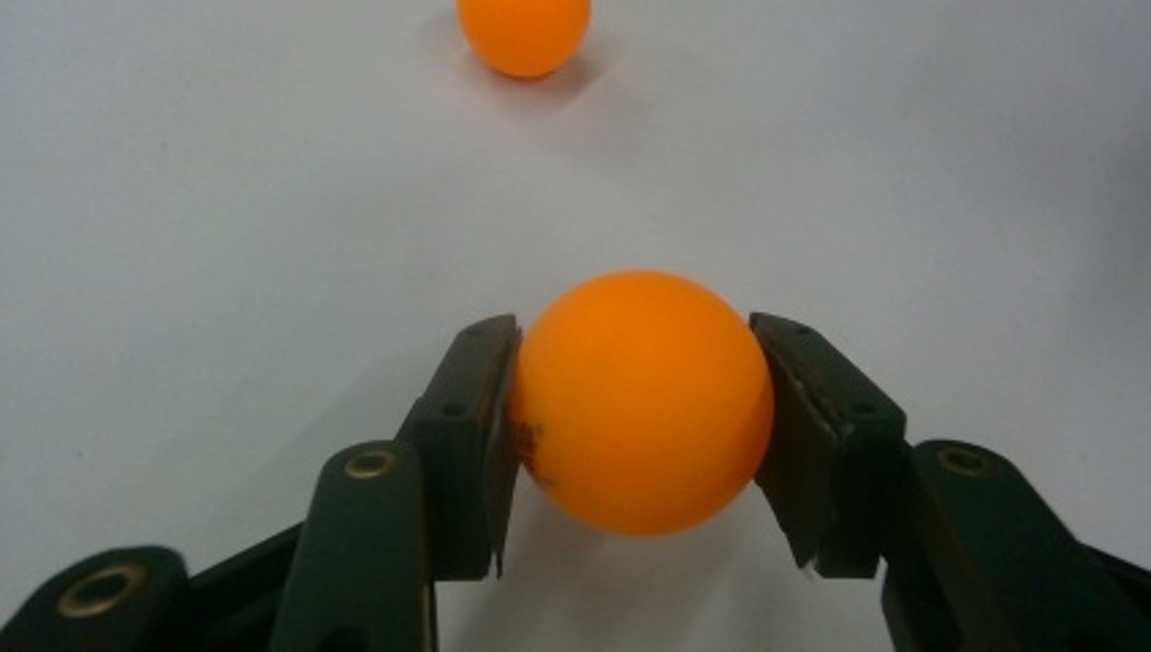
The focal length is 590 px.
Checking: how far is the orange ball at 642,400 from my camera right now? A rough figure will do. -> 0.07 m
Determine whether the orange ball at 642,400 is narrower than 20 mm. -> no
